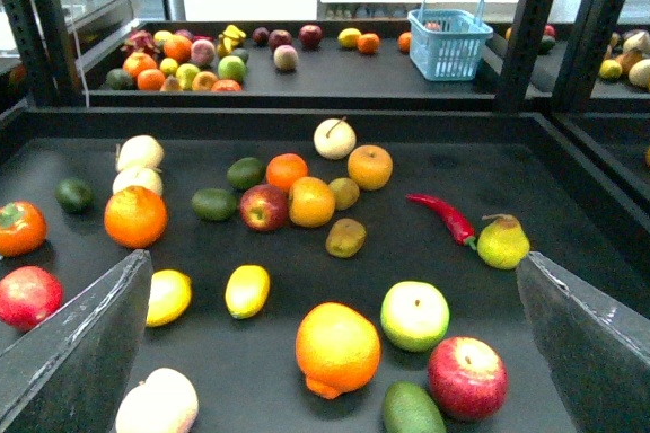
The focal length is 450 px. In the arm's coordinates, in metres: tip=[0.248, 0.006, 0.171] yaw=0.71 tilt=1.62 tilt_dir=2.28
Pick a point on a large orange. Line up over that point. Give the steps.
Large orange: at (337, 348)
Going straight down, the gripper lands: below the image
Error right in the image: about 0.028 m
Error up in the image: about 0.263 m
Image right, in the arm's axes = (cos(yaw), sin(yaw)) = (cos(0.71), sin(0.71)) = (0.758, 0.652)
Image up, in the arm's axes = (-sin(yaw), cos(yaw)) = (-0.652, 0.758)
Move = error right * image right + error up * image up = 0.028 * (0.758, 0.652) + 0.263 * (-0.652, 0.758) = (-0.150, 0.218) m
Target = tip + move = (0.248, 0.006) + (-0.150, 0.218) = (0.098, 0.224) m
Length of the move = sqrt((-0.150)^2 + 0.218^2) = 0.265 m
Already lined up (within 0.02 m)? 0.265 >= 0.02, so no
